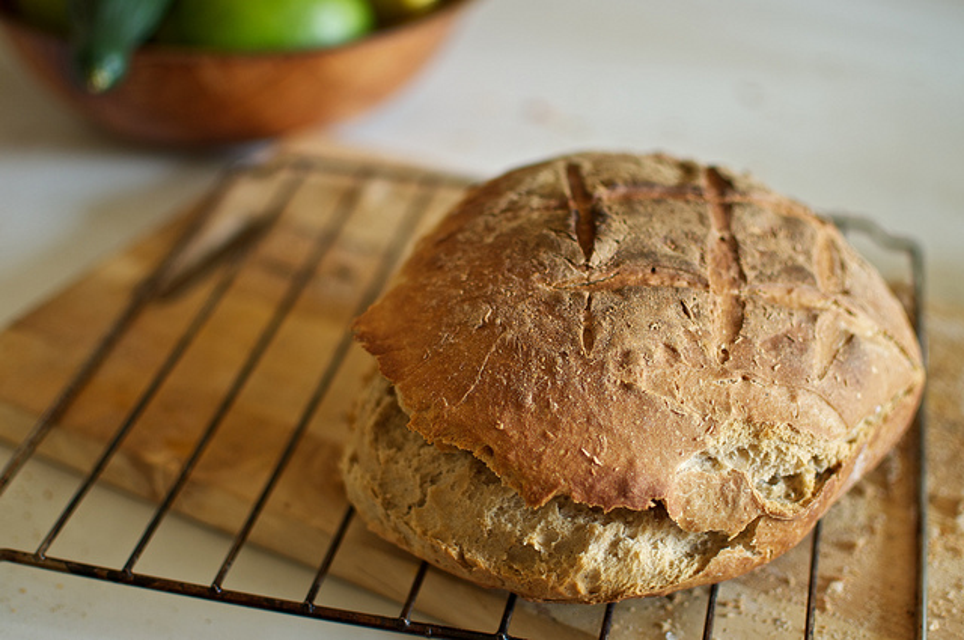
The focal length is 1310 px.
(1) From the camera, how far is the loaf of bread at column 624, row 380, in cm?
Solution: 45.7 centimetres
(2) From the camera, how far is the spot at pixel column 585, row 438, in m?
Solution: 0.448 metres
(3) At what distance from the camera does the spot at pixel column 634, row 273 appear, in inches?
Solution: 19.1 inches
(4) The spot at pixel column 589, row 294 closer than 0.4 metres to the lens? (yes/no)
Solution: no
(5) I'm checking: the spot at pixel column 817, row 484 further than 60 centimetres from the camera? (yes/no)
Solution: no
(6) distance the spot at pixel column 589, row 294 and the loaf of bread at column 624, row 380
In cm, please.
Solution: 3.9 centimetres
